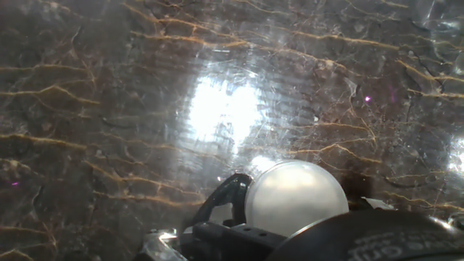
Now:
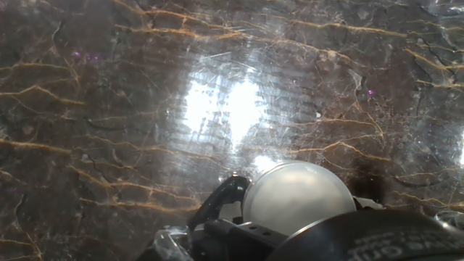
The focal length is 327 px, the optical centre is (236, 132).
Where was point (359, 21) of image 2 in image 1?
[356, 33]
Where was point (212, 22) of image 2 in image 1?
[219, 31]
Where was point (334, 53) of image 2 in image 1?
[332, 62]
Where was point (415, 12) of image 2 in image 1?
[407, 27]
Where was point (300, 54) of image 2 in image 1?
[300, 63]
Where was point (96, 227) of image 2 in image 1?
[107, 218]
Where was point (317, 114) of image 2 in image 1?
[315, 118]
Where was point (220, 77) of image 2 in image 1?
[225, 81]
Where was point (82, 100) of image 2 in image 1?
[98, 100]
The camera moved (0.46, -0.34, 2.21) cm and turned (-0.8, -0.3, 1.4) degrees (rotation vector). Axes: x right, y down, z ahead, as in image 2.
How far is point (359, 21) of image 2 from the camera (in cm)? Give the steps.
Same point in image 1: (356, 33)
Lens distortion: small
Without the rotation = (356, 33) rotated by (0.8, 0.3, -1.4) degrees = (356, 25)
Shift in y = 25 - 21 = 4 px, too small to triangulate
Estimated depth ≈ 28.0 cm
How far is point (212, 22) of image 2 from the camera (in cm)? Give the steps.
Same point in image 1: (219, 31)
Lens distortion: small
Without the rotation = (219, 31) rotated by (0.8, 0.3, -1.4) degrees = (218, 26)
Shift in x = 218 - 212 = 6 px, too small to triangulate
Estimated depth ≈ 27.9 cm
